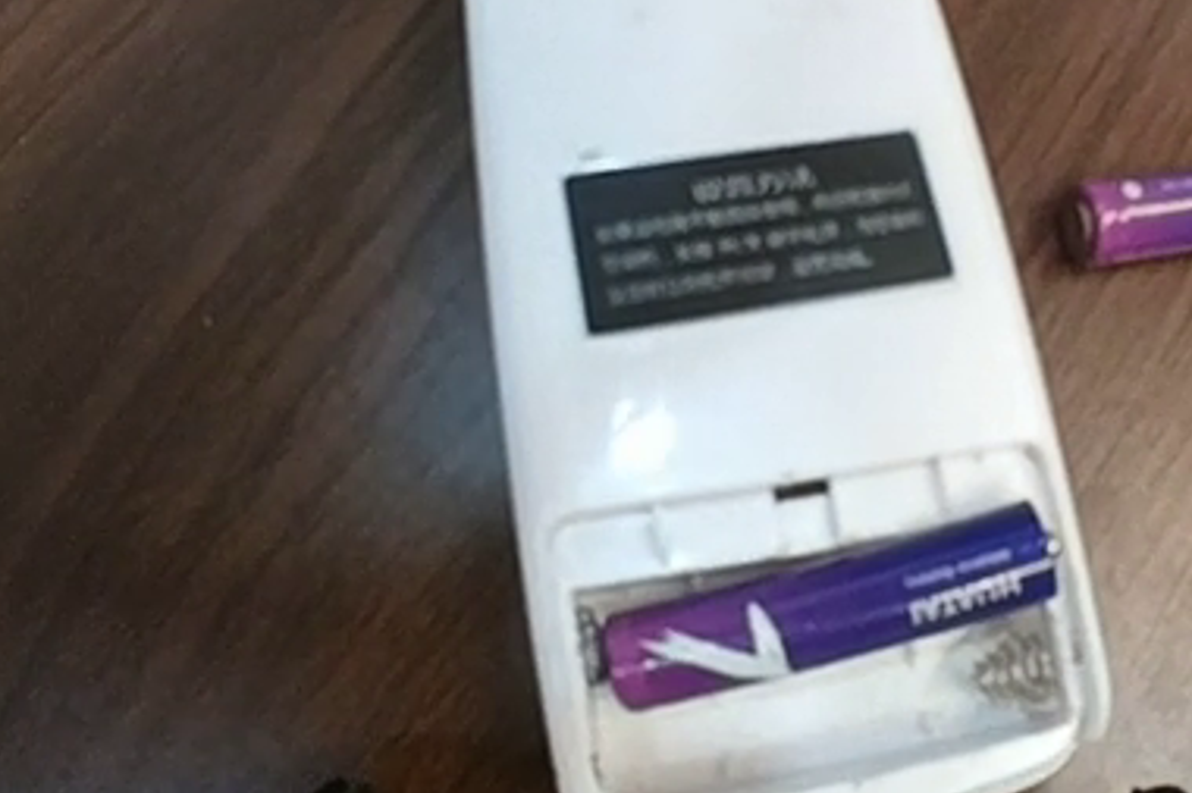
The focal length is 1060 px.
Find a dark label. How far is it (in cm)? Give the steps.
Position in the image: (697, 239)
Opposite edges: (579, 256), (930, 200)
Span in the image = √((930 − 579)² + (256 − 200)²) = 355 px
Physical span ≈ 3.6 cm
Depth = focal length × physical span / span in the image = 1060 × 3.6 / 355 = 10.7 cm
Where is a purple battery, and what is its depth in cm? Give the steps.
Position in the image: (782, 625)
Opposite edges: (607, 670), (1055, 548)
Span in the image = √((1055 − 607)² + (670 − 548)²) = 464 px
Physical span ≈ 4.3 cm
Depth = focal length × physical span / span in the image = 1060 × 4.3 / 464 = 9.8 cm
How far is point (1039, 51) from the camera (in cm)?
13.6
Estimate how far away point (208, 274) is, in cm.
11.3
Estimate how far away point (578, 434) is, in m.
0.10
